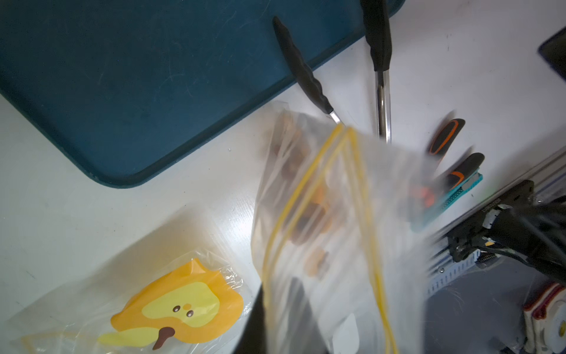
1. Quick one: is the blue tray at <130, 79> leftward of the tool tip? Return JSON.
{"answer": true}
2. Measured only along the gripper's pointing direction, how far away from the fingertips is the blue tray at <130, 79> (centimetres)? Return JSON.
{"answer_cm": 13.0}
